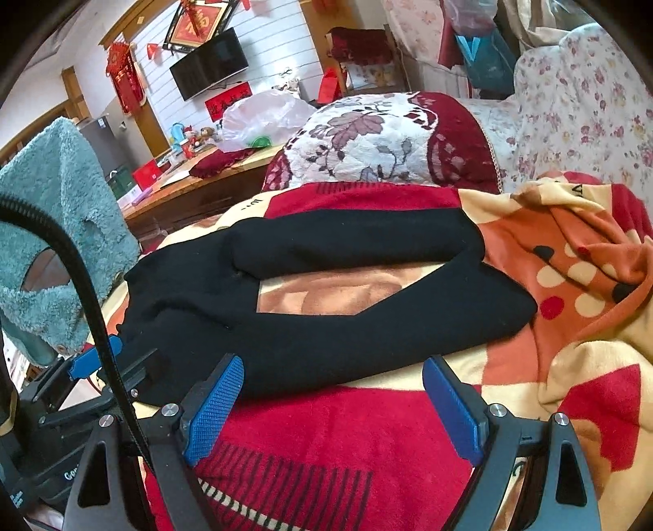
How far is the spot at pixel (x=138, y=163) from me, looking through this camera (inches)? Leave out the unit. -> 83.5
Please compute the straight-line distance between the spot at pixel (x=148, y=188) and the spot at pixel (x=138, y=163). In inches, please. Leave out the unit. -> 71.9
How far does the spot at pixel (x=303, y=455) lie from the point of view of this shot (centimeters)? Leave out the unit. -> 16.8
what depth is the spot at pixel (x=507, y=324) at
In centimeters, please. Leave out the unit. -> 19.1
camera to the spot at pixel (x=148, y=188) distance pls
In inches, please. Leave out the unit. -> 44.5
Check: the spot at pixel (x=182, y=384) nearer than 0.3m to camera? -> yes
